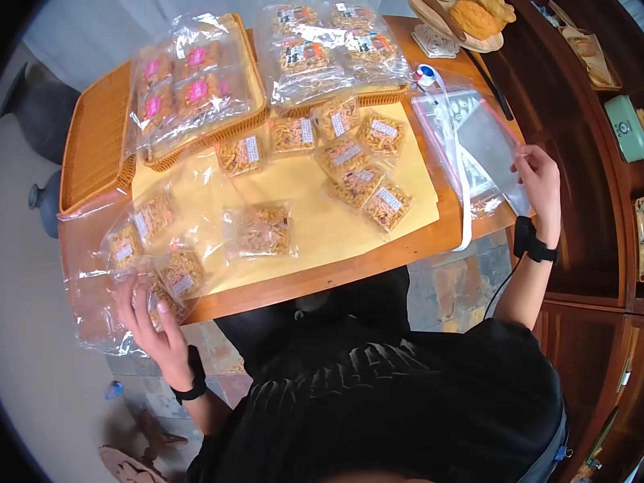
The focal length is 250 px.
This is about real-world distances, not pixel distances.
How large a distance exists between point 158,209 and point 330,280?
0.31 meters

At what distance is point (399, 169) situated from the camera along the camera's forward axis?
39.6 cm

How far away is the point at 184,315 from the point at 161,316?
10.3 cm

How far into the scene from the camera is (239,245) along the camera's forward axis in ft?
1.20

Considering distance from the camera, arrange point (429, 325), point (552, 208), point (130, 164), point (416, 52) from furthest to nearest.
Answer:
point (429, 325) → point (416, 52) → point (130, 164) → point (552, 208)

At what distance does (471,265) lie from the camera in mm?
1146

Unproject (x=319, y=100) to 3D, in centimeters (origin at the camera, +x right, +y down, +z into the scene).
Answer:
(-0.8, -20.9, 32.8)

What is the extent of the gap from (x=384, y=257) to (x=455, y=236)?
5.72 inches

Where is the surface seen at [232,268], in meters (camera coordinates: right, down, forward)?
(-0.141, 0.042, 0.369)

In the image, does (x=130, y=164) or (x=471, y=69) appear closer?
(x=130, y=164)

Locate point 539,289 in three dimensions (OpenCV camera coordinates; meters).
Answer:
(0.364, 0.084, 0.292)

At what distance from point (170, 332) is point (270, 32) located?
1.552 ft

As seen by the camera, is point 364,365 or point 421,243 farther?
point 421,243

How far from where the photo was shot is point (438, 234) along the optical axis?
0.40 meters

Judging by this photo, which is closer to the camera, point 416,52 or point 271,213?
point 271,213

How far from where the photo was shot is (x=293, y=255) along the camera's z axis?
377 millimetres

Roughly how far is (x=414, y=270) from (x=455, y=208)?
76.6 centimetres

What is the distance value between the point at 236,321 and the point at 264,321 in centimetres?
7.4

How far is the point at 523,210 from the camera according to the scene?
0.41m

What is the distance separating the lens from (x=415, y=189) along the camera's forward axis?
39.8 centimetres

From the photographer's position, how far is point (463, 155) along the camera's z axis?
404mm

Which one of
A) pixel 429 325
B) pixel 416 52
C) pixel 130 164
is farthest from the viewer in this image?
pixel 429 325

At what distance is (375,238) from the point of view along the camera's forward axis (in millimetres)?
394
